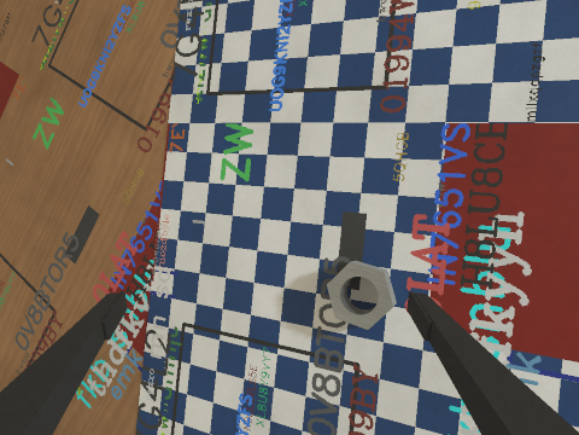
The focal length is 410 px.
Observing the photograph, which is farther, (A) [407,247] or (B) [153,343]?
(B) [153,343]

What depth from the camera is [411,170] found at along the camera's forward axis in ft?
0.764

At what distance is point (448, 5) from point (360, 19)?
4.8 cm

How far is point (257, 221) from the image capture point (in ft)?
0.864

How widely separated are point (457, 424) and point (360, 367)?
5.5 centimetres

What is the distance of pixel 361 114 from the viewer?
0.801 feet

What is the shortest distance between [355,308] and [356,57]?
0.148 metres

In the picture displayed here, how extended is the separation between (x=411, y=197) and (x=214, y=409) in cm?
18.5

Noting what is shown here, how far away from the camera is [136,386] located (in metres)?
0.291

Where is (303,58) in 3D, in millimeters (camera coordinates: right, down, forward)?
(9, -100, 258)

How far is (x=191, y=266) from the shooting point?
279 millimetres

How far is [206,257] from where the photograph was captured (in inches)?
10.83

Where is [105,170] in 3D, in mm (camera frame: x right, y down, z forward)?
(-144, -36, 311)

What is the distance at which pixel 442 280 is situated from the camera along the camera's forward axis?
0.225 metres

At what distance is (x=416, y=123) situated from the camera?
0.233 meters
